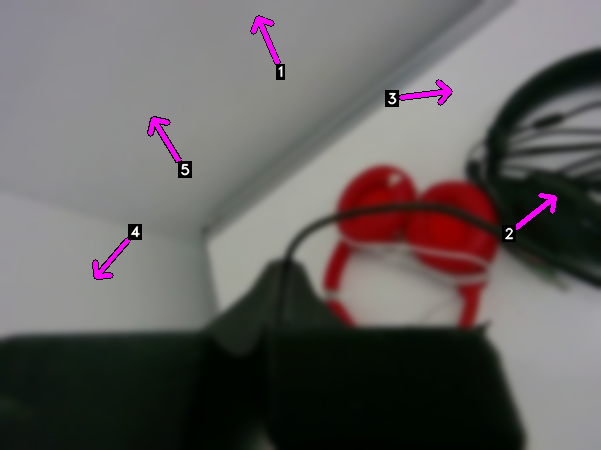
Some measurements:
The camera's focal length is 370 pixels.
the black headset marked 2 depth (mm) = 272
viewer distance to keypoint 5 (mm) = 466
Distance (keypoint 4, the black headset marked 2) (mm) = 561
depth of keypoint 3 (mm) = 428
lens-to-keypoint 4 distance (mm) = 530
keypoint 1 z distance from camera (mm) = 403
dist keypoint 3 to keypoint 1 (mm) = 233
